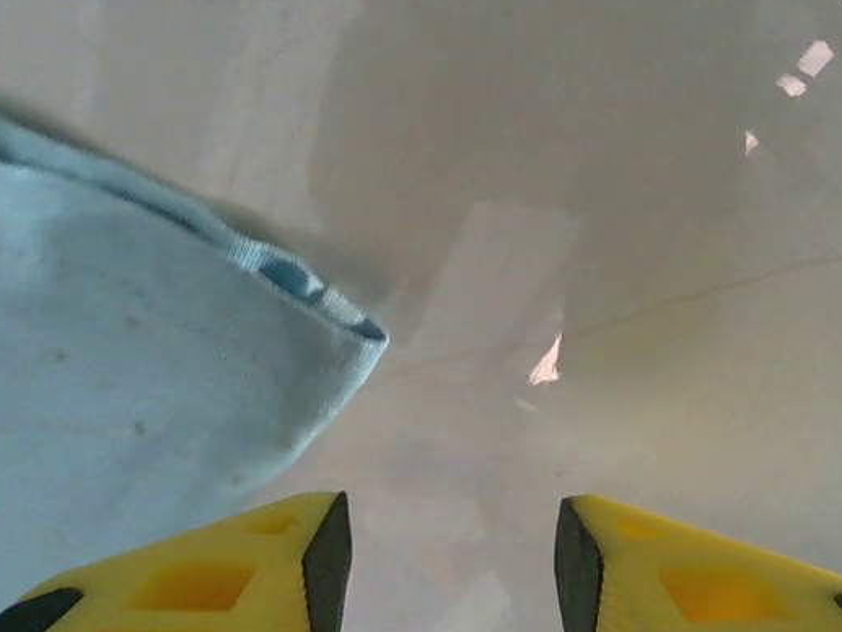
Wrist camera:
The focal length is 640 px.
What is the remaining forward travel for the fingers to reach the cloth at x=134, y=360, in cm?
Something like 2.2 cm.
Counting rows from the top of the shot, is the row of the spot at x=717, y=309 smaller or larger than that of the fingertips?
The row number is smaller for the spot at x=717, y=309.
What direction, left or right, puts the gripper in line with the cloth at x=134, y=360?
For the cloth at x=134, y=360, it's left.
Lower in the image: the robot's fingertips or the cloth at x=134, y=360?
In the image, the robot's fingertips appear lower than the cloth at x=134, y=360.
